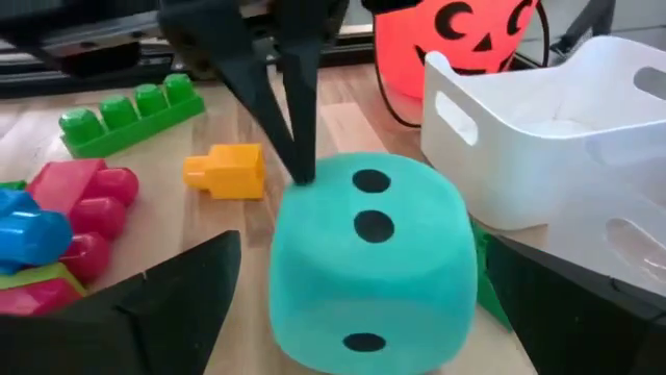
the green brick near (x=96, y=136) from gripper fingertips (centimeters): 29.0
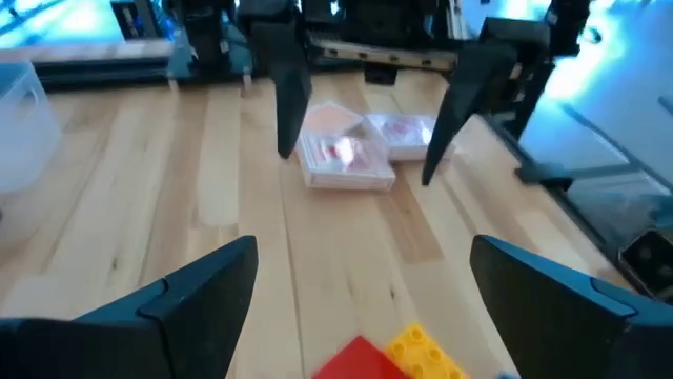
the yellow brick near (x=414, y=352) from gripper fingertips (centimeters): 14.1
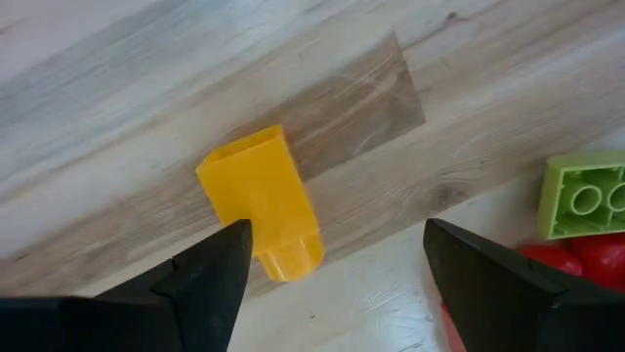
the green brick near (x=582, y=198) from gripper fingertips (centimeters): 11.0
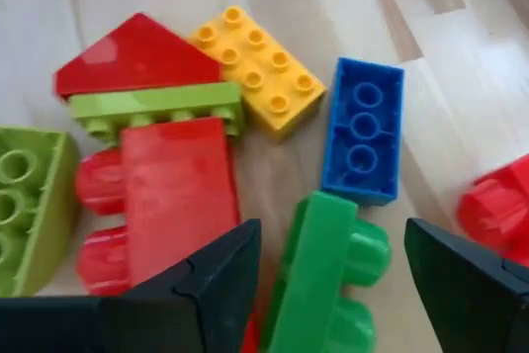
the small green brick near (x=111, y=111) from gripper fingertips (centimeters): 9.8
